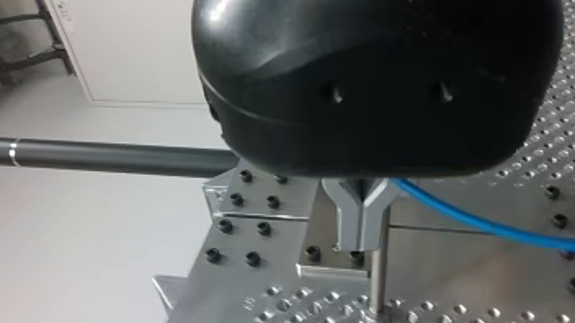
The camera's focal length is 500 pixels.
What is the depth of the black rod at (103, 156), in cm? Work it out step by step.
Real span ≈ 2.7 cm
Edges: (102, 170), (104, 144)
Apparent span = √((104 - 102)² + (170 - 144)²) = 26 px
Distance from the camera = focal length · real span / apparent span = 500 · 2.7 / 26 = 51.9 cm
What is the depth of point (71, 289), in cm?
123.3
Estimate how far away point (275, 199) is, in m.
0.391
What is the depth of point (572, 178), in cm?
39.7
